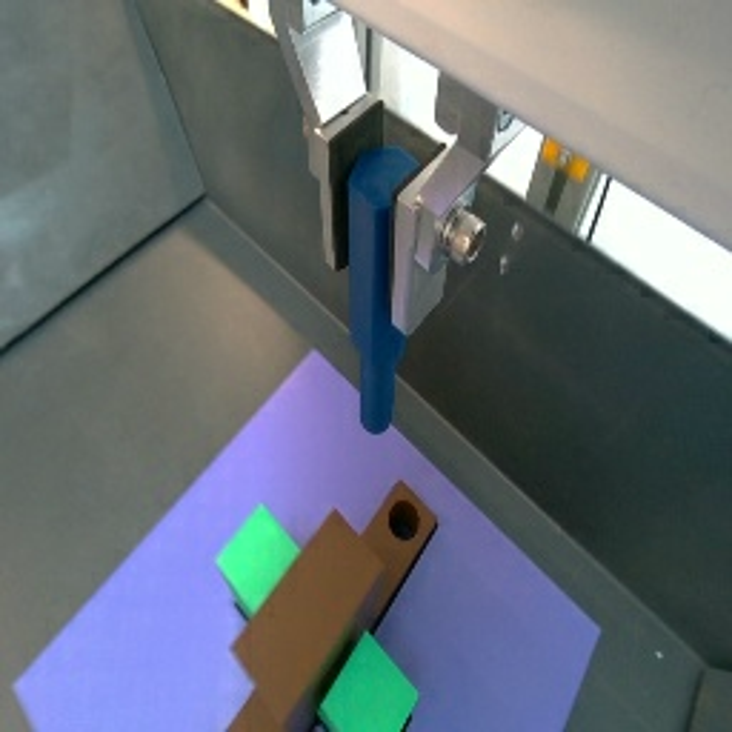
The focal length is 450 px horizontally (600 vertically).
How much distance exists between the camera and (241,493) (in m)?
0.285

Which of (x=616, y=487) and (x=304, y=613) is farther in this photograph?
(x=616, y=487)

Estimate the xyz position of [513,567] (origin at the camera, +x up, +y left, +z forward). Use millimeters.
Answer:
(-92, -94, 270)

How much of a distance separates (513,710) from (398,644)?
0.065 m

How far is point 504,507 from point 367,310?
24.1 centimetres

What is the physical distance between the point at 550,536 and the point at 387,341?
0.787ft

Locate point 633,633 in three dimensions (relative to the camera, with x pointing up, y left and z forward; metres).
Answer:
(-0.139, -0.191, 0.306)

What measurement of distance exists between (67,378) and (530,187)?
1.292ft

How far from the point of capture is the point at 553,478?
1.084 ft

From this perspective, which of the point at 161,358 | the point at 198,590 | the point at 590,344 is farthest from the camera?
the point at 161,358

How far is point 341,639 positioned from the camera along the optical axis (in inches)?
7.17

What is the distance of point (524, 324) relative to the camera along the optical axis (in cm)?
30.6

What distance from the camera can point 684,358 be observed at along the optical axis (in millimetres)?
250

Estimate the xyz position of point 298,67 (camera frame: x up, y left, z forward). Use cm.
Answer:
(6.1, 1.6, 12.0)

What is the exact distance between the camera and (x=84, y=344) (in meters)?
0.398

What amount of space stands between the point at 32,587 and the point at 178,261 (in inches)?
9.65

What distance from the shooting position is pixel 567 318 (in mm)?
286

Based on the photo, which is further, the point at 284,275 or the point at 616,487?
the point at 284,275

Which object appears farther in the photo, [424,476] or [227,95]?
[227,95]

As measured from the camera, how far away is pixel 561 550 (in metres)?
0.331

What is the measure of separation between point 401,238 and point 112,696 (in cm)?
23.8

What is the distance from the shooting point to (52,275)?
409 millimetres

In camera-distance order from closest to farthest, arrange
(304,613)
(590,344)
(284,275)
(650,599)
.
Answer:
(304,613), (590,344), (650,599), (284,275)
